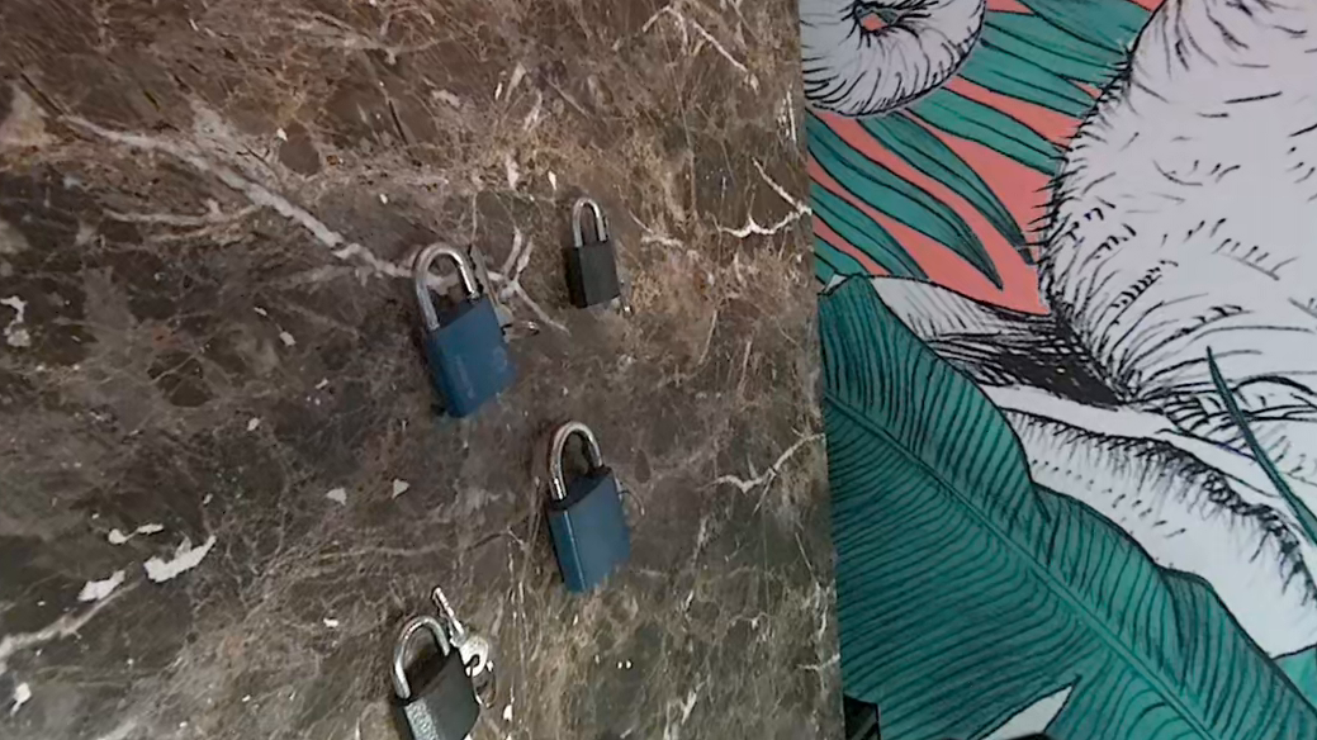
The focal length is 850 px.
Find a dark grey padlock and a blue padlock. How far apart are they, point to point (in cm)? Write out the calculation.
Dark grey padlock: pixel (432, 689), depth ≈ 31.4 cm
Blue padlock: pixel (467, 351), depth ≈ 33.9 cm
Gap across the image ≈ 11.6 cm
Depth gap = 33.9 - 31.4 = 2.5 cm
Straight-line distance = √(gap across the image² + depth gap²) = √(11.6² + 2.5²) = 11.9 cm
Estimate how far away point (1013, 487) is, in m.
0.699
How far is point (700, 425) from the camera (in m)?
0.527
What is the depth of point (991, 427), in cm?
70.9
